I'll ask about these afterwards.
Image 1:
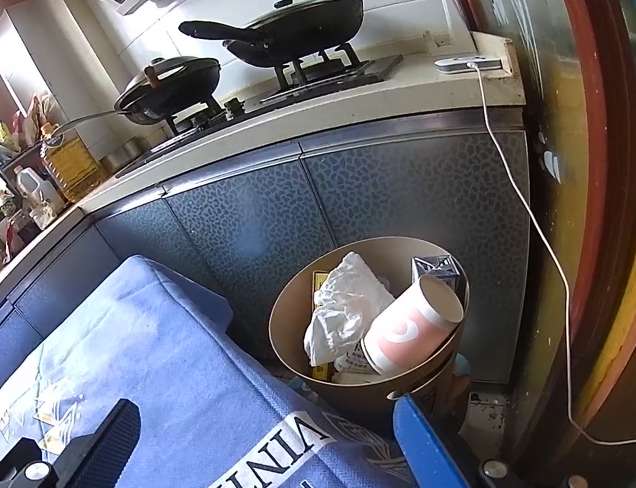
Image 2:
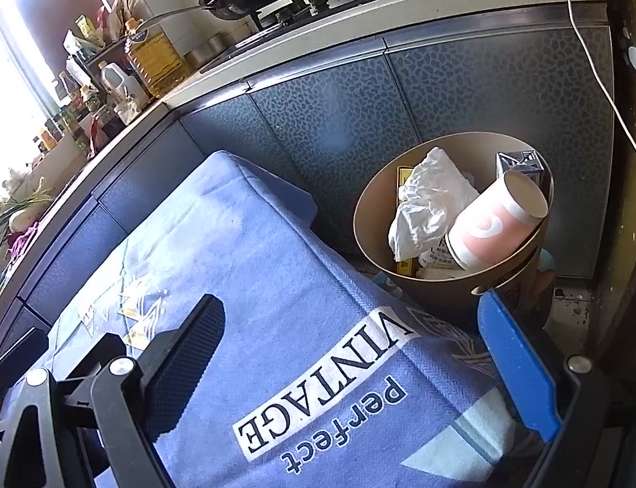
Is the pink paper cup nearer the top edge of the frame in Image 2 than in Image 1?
yes
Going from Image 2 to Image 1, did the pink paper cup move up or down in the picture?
down
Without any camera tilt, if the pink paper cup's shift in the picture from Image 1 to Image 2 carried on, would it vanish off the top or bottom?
top
